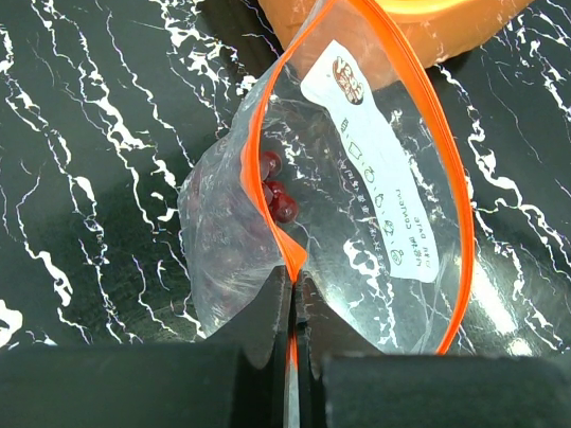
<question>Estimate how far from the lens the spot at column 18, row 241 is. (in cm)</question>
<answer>~36.7 centimeters.</answer>
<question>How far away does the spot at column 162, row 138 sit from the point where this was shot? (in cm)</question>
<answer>~39.6 centimeters.</answer>
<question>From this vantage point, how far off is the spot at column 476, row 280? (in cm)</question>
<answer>~39.7 centimeters.</answer>
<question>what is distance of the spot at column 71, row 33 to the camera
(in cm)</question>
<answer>~40.8 centimeters.</answer>
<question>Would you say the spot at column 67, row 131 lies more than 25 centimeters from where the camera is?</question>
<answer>Yes.</answer>
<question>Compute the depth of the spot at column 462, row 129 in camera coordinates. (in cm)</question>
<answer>~42.6 centimeters.</answer>
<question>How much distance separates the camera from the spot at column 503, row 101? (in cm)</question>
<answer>~43.7 centimeters.</answer>
